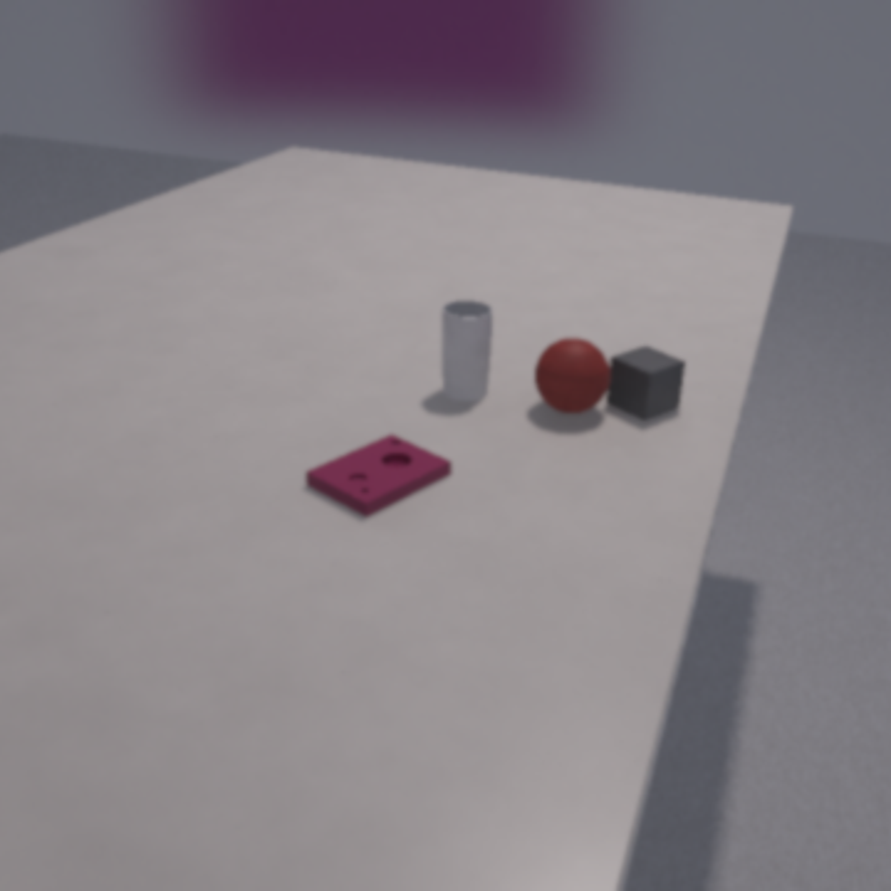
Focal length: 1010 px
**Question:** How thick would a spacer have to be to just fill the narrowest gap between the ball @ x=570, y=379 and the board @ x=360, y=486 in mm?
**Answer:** 140

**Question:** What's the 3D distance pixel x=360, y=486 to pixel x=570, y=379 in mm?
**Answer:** 233

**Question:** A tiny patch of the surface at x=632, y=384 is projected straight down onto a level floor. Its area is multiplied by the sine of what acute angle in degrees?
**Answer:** 0

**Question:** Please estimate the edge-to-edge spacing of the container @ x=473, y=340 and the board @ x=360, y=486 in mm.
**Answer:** 114

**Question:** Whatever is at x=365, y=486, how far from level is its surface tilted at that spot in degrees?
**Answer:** 3

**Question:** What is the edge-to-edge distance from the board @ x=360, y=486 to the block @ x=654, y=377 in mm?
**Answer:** 212

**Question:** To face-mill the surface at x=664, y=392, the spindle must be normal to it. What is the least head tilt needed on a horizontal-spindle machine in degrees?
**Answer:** 0

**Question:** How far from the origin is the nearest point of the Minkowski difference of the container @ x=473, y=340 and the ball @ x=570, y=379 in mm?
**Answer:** 47

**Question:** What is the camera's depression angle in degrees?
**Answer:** 28

